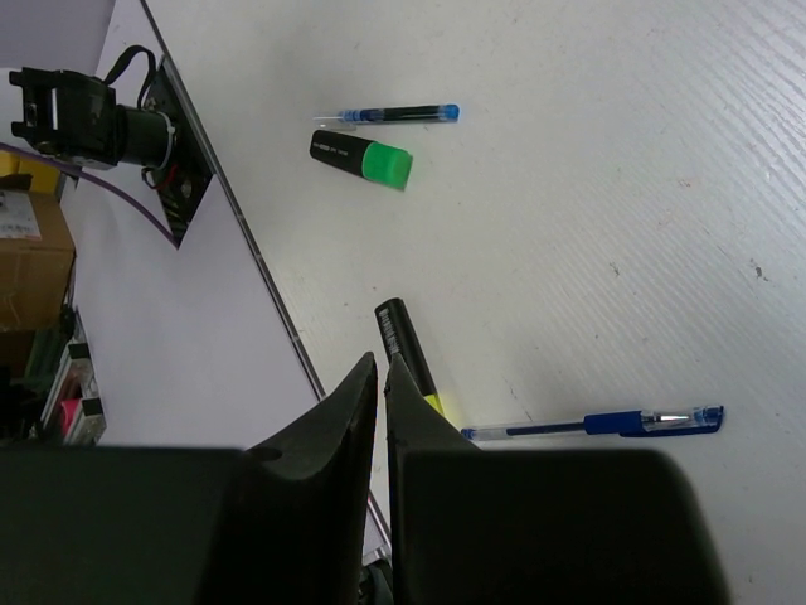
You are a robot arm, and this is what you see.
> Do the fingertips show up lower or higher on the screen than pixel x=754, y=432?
The fingertips are higher in the shot.
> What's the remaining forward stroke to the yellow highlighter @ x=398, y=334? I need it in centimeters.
Approximately 12.3 centimeters.
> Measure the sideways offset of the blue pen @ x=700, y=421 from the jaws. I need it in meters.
Close to 0.145 meters right.
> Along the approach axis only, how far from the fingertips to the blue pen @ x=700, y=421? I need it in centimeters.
About 2.3 centimeters.
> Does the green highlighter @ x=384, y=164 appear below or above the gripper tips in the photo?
The green highlighter @ x=384, y=164 appears above the gripper tips in the photo.
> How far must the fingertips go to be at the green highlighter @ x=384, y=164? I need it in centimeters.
I'd put it at 22.7 centimeters.
